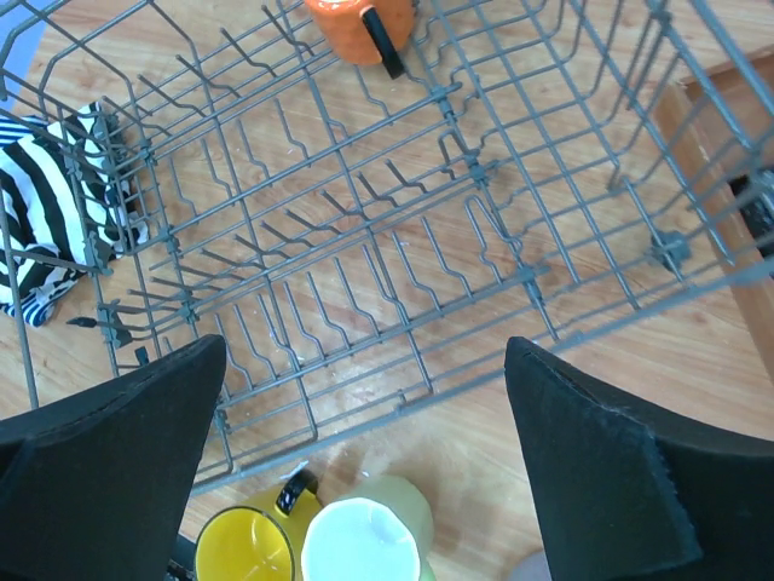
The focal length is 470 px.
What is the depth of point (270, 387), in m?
0.450
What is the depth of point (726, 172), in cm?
37.4
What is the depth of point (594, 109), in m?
0.421
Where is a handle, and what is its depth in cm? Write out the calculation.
Location: (305, 481)
Edges: (279, 509), (313, 475)
Size in pixels = sqrt((313 - 279)**2 + (509 - 475)**2) = 48 px
Physical size ~ 3.6 cm
Distance = focal length * physical size / size in pixels = 470 * 3.6 / 48 = 35.2 cm
